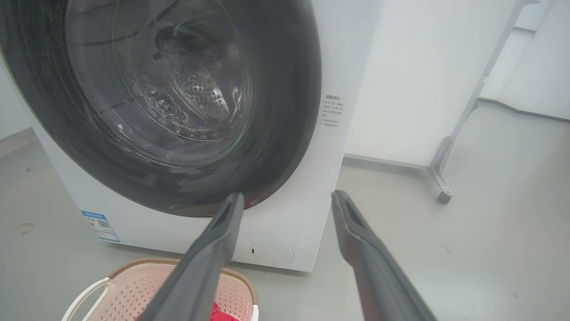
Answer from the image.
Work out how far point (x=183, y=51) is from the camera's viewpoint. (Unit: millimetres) approx. 349 mm
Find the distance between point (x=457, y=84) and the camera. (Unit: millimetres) approx. 802 mm
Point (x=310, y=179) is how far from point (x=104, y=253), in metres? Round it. approx. 0.59 m
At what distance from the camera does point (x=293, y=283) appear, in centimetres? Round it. approx. 54 cm
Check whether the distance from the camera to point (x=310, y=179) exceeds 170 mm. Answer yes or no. yes
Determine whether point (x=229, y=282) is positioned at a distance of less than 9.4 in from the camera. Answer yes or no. no
